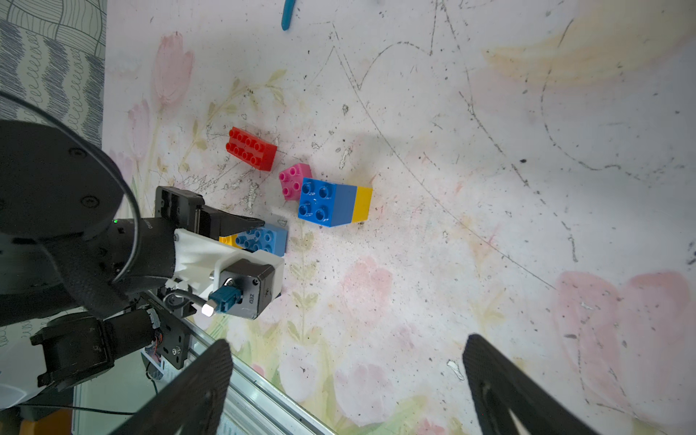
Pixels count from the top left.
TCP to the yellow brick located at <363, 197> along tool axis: 0.153 meters
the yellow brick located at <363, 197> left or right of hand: Right
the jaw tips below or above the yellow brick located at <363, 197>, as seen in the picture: Below
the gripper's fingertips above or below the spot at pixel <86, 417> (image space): Above
